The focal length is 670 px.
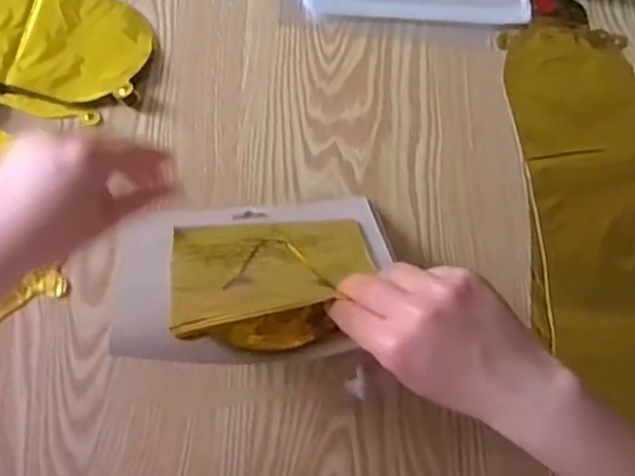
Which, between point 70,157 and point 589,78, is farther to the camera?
point 589,78

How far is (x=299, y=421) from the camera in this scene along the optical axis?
0.50m

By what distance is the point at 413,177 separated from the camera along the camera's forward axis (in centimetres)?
57.6

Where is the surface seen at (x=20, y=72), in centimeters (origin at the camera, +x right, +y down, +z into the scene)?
(-25.6, -14.2, 55.4)

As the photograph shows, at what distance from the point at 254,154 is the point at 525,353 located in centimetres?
28.4

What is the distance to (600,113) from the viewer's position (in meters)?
0.61

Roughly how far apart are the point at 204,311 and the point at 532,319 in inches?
10.71

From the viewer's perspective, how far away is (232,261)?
0.47 meters

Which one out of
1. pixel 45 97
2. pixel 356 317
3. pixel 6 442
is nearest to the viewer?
pixel 356 317

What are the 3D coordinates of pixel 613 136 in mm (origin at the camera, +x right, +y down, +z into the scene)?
(255, -89, 601)

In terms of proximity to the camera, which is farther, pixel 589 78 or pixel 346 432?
pixel 589 78

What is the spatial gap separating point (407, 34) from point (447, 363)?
1.176 feet

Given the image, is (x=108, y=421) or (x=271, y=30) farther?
(x=271, y=30)

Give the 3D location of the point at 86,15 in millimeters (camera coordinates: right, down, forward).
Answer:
(-207, -199, 578)

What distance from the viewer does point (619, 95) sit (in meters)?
0.62

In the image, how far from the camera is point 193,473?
48.1 cm

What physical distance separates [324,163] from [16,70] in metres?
0.28

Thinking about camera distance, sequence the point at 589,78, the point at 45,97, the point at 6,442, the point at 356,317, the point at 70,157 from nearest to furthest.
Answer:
the point at 70,157, the point at 356,317, the point at 6,442, the point at 45,97, the point at 589,78

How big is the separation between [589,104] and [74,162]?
461mm

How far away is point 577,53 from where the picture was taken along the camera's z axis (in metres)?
0.63

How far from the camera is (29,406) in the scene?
482mm

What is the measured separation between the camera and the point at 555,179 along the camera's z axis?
1.921ft

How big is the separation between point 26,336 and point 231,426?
0.556 ft
